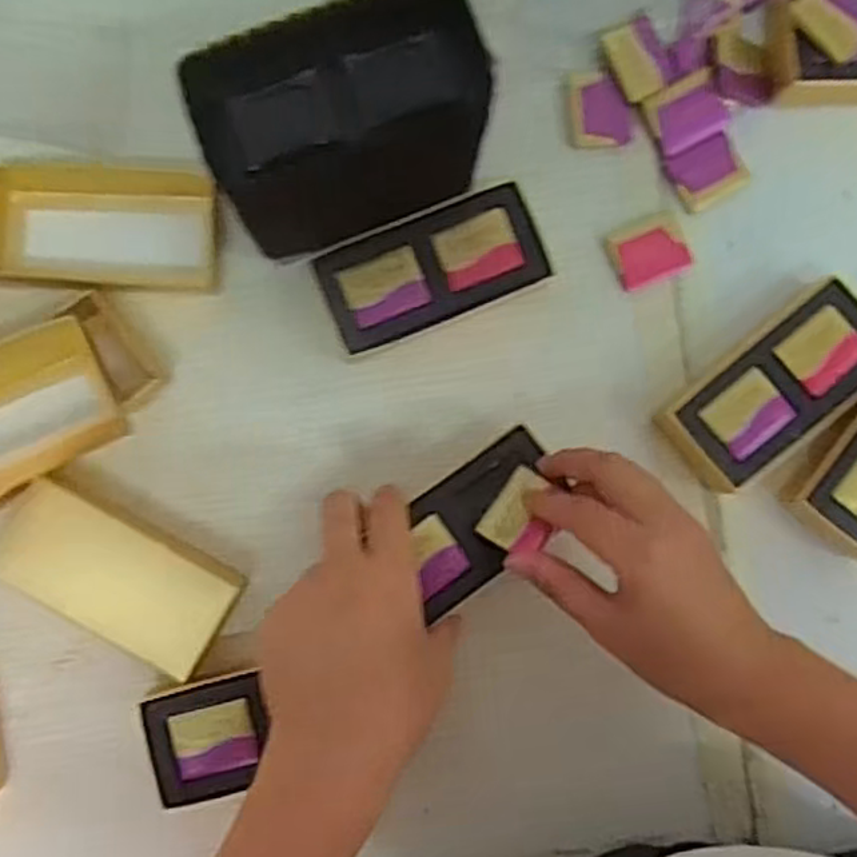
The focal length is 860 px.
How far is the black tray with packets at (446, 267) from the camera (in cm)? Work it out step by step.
Opposite edges: (329, 311), (537, 227)
Actual size ≈ 11.6 cm
Apparent size = √((537 − 329)² + (311 − 227)²) = 224 px
Depth = focal length × actual size / apparent size = 860 × 11.6 / 224 = 44.5 cm
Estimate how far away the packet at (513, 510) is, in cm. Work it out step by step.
Opposite edges: (548, 481), (499, 548)
Actual size ≈ 3.9 cm
Apparent size = √((548 − 499)² + (548 − 481)²) = 83 px
Depth = focal length × actual size / apparent size = 860 × 3.9 / 83 = 40.4 cm
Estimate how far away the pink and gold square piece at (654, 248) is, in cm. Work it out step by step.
Opposite edges: (612, 267), (683, 235)
Actual size ≈ 4.2 cm
Apparent size = √((683 − 612)² + (267 − 235)²) = 78 px
Depth = focal length × actual size / apparent size = 860 × 4.2 / 78 = 46.3 cm
